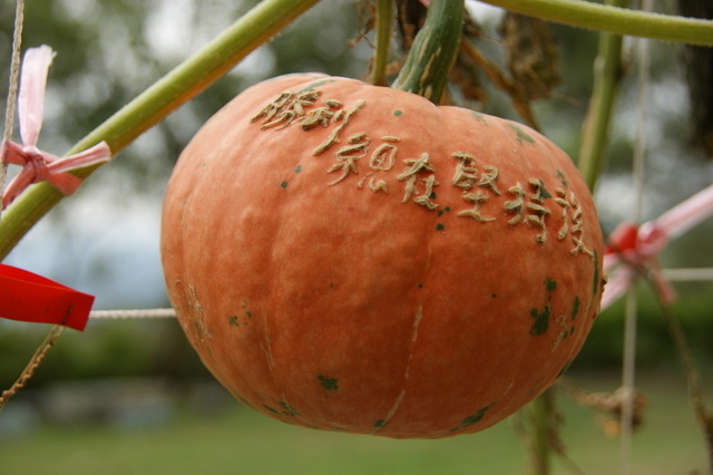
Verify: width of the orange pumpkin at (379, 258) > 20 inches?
No

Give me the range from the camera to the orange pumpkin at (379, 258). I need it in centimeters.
Approx. 60.4 centimeters

